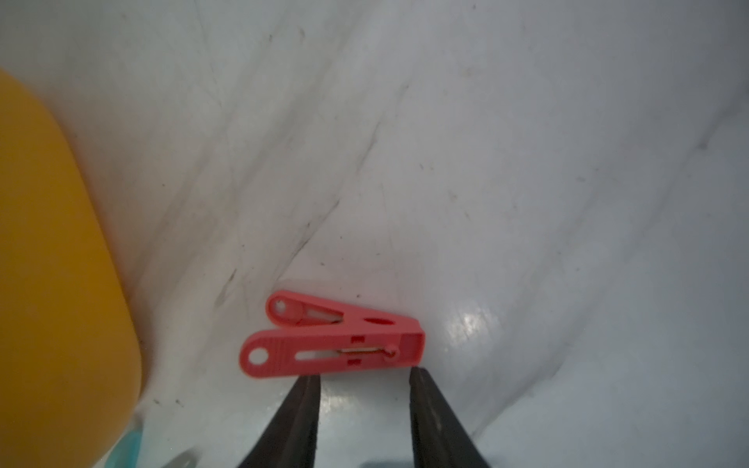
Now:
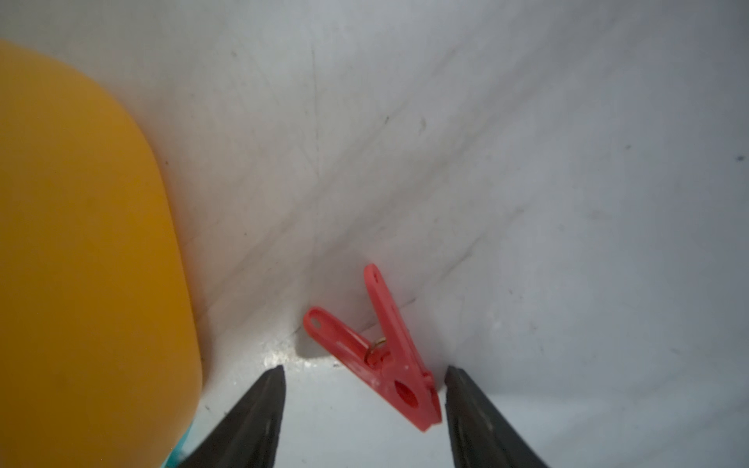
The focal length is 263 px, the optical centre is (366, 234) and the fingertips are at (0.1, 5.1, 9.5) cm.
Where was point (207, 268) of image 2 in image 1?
[131, 234]
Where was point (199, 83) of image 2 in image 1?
[96, 51]
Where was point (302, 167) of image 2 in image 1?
[205, 102]
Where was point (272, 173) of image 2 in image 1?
[178, 116]
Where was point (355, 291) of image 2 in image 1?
[282, 213]
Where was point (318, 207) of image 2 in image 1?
[228, 136]
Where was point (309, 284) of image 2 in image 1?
[236, 219]
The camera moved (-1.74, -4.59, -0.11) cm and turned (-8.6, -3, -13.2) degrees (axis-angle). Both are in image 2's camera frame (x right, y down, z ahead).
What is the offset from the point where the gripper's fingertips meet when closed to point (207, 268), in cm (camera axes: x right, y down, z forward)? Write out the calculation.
In image 1: (131, 234)
Lens distortion: small
Corrected for the turn = (131, 234) rotated by (8.6, 3, 13.2) degrees = (159, 144)
Parallax in y = 144 - 268 = -124 px
Pixels from centre = 144 - 234 = -90 px
Depth = (focal length * move down - pixels from centre * move ahead) / parallax = (263 * (-4.59) - (-90) * (-0.11)) / (-124) = (-1207.17 - 9.9) / (-124) = -1217.07 / (-124) = 9.8 cm
Right of the camera = (x - centre x) * depth / focal length = (207 - 366) * 9.8 / 263 = -5.9 cm
Down from the camera = (y - centre y) * depth / focal length = (268 - 234) * 9.8 / 263 = 1.3 cm
Offset = (right, down, depth) - fingertips = (-5.9, 1.3, 9.8) - (0.1, 5.1, 9.5) = (-6.0, -3.8, 0.3) cm
Between the fingers? no
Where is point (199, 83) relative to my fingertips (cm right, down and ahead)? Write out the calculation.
In image 1: (96, 51)
Lens distortion: small
Corrected for the turn = (96, 51) rotated by (8.6, 3, 13.2) degrees = (144, -67)
Parallax in y = -67 - 83 = -150 px
Pixels from centre = -67 - 234 = -301 px
Depth = (focal length * move down - pixels from centre * move ahead) / parallax = (263 * (-4.59) - (-301) * (-0.11)) / (-150) = (-1207.17 - 33.11) / (-150) = -1240.28 / (-150) = 8.3 cm
Right of the camera ~ -5.3 cm
Down from the camera ~ -4.4 cm
Offset = (right, down, depth) - fingertips = (-5.3, -4.4, 8.3) - (0.1, 5.1, 9.5) = (-5.4, -9.5, -1.2) cm
Between the fingers? no
